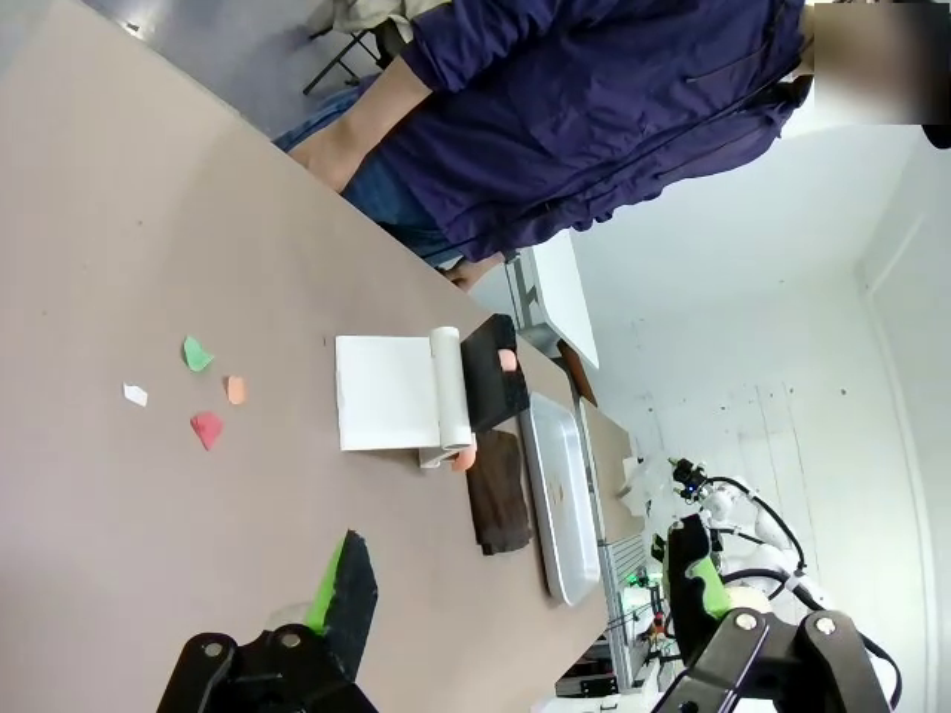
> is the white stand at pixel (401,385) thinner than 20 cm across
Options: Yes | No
Yes
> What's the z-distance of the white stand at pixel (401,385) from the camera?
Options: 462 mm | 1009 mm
462 mm
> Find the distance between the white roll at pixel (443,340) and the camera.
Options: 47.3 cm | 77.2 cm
47.3 cm
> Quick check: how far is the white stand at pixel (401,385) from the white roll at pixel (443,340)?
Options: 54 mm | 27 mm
54 mm
